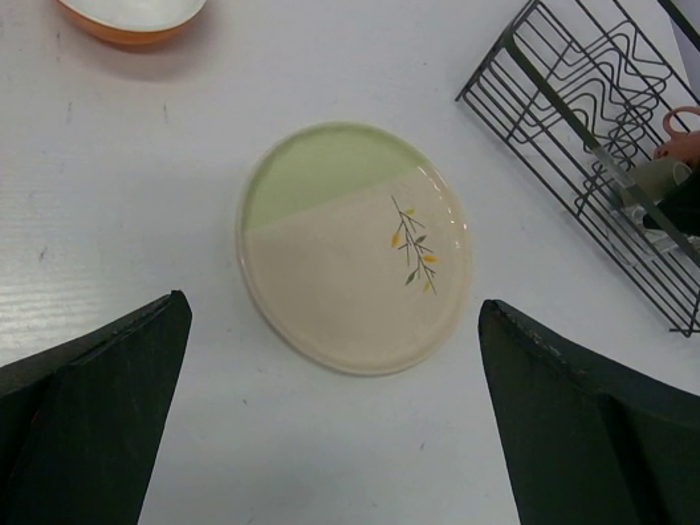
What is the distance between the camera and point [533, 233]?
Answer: The distance from the camera to point [533, 233] is 52.3 cm.
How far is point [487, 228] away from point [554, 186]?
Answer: The real-world distance between point [487, 228] and point [554, 186] is approximately 11.5 cm.
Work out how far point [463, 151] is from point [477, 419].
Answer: Straight-line distance, point [463, 151] to point [477, 419]: 25.1 cm.
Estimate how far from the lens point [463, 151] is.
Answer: The range from the camera to point [463, 151] is 50.8 cm.
